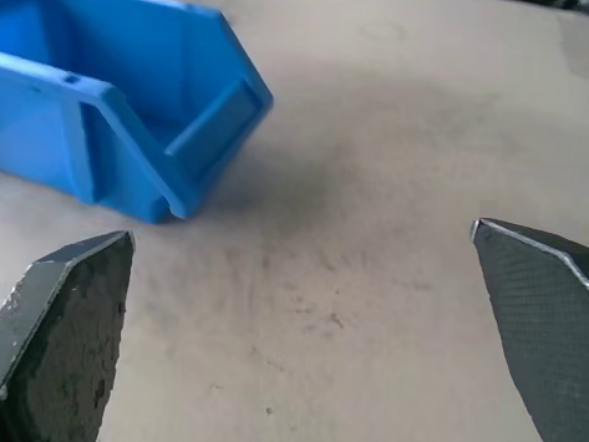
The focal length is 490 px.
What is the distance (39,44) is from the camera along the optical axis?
286 mm

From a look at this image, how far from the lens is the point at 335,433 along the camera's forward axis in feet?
0.57

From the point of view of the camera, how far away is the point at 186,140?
0.714 ft

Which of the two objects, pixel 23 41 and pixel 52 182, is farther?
pixel 23 41

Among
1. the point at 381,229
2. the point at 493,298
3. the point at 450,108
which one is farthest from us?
the point at 450,108

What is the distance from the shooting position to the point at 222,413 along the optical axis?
0.17 metres

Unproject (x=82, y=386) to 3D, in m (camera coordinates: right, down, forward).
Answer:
(-0.032, 0.025, 0.072)

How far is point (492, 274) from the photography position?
0.321ft

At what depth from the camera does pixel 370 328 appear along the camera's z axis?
213mm

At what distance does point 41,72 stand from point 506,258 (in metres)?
0.19

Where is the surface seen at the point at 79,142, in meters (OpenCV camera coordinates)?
(-0.094, -0.034, 0.208)

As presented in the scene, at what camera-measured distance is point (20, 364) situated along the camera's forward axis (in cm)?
5.7

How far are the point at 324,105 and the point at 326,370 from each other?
213 mm

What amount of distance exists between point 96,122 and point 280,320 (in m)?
0.12

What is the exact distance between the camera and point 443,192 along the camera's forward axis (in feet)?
0.95

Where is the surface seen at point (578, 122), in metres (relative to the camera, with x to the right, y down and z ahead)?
(0.204, -0.071, 0.366)

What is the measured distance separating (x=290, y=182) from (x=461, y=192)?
99 mm

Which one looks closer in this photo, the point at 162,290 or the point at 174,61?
the point at 162,290

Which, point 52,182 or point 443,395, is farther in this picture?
point 52,182

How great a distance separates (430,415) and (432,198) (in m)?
0.13

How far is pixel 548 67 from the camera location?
0.45 m

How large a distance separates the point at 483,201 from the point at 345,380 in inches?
5.85

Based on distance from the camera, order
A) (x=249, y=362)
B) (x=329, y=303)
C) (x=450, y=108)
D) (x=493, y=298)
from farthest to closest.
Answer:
(x=450, y=108)
(x=329, y=303)
(x=249, y=362)
(x=493, y=298)
